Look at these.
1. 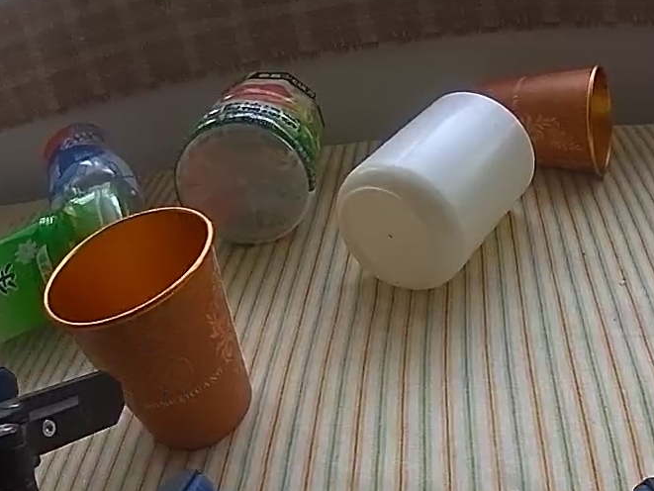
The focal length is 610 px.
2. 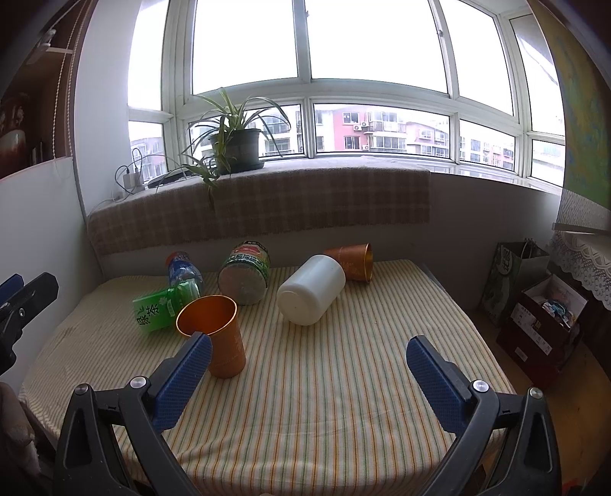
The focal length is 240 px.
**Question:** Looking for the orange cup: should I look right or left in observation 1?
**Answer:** Left

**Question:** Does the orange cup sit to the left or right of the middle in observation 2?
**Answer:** Left

